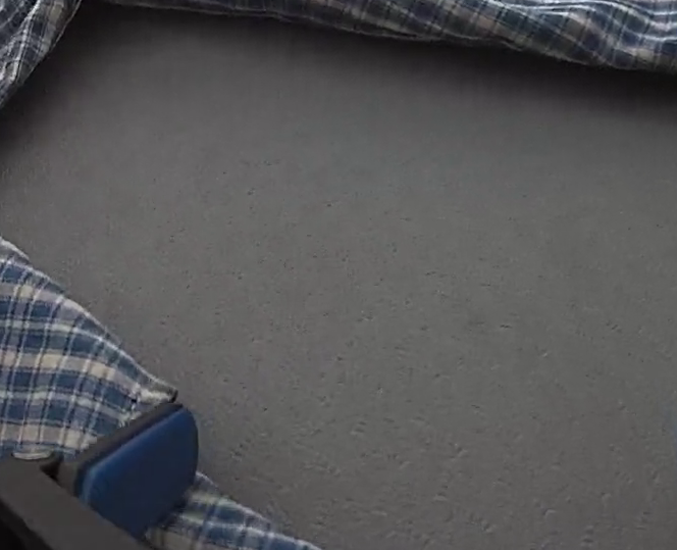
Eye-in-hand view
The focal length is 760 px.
Relative to the camera, the spot at (357, 33) sits at a depth of 9.9 in.
The photo places the spot at (581, 365) at a depth of 6.9 in.
The range from the camera to the spot at (571, 154) is 8.7 in.
